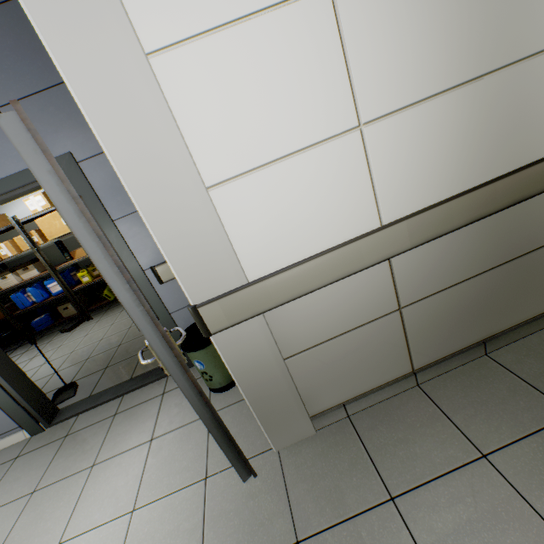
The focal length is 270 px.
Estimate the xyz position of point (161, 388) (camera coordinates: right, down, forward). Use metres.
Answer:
(-1.12, 1.17, 2.75)

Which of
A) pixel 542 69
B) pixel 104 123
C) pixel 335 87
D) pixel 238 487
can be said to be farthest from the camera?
pixel 238 487

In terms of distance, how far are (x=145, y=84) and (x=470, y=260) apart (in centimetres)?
180

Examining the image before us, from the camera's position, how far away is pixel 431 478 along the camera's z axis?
4.38 feet

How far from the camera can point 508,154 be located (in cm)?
138

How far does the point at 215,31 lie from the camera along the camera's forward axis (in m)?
1.00

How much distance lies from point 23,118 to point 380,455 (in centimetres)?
215

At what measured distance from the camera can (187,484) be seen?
1756mm

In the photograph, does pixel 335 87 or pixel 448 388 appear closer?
pixel 335 87

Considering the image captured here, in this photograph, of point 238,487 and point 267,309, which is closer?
point 267,309

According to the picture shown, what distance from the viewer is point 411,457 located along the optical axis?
4.73ft

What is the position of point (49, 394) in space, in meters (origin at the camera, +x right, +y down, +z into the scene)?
(-2.83, 1.56, 3.46)

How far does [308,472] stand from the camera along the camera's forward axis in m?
1.56

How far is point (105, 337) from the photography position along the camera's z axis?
450cm

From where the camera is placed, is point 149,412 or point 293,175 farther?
point 149,412

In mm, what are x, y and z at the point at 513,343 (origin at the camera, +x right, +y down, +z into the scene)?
(1603, 476, 1803)

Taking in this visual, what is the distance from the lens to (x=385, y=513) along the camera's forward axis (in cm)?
128

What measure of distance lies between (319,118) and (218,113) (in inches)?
16.7

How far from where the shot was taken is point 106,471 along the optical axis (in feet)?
6.83

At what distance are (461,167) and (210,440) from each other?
7.65ft

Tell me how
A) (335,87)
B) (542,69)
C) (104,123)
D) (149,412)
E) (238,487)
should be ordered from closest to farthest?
(104,123) → (335,87) → (542,69) → (238,487) → (149,412)

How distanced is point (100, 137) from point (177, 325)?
2002 millimetres

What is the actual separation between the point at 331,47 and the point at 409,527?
6.81 ft
